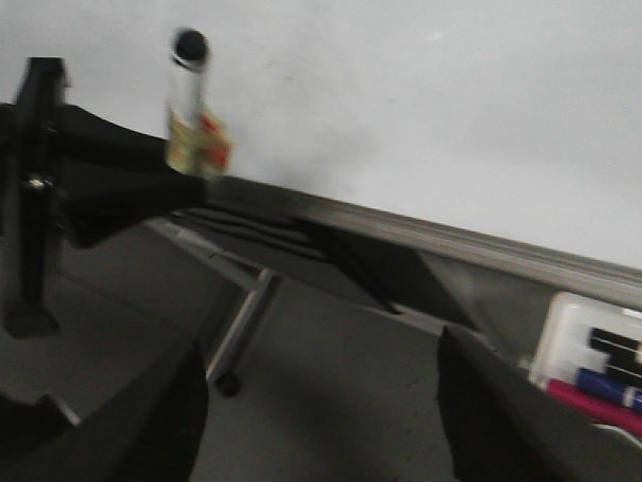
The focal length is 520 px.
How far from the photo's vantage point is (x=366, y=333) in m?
1.27

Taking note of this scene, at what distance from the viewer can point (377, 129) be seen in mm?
298

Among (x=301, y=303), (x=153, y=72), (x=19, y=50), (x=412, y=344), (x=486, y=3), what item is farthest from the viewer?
(x=301, y=303)

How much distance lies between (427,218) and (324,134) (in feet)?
0.28

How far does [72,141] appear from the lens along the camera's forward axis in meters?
0.26

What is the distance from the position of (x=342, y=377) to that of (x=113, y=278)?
580 mm

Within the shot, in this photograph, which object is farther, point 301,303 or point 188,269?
point 301,303

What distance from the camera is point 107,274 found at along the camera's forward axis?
1.16m

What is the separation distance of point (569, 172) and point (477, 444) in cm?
18.0

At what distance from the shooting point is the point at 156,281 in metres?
1.25

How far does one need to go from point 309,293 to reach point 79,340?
57.0 cm

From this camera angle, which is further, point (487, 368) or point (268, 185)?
point (268, 185)

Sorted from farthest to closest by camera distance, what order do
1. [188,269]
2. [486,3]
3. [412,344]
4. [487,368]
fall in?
[188,269] → [412,344] → [486,3] → [487,368]

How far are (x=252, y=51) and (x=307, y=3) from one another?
59mm

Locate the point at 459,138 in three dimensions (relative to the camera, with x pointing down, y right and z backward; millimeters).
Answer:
(-52, 71, -265)

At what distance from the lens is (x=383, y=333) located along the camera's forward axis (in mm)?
1253

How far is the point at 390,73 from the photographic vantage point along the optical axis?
278 mm

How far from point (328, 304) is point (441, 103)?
112.9 cm

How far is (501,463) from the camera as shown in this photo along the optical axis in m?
0.08

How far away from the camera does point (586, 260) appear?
0.25m

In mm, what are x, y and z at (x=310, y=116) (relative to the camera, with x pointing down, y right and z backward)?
(-79, -6, -329)

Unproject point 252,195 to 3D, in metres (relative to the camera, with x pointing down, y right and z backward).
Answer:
(-0.036, -0.053, -0.398)

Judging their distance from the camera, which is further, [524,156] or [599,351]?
[599,351]
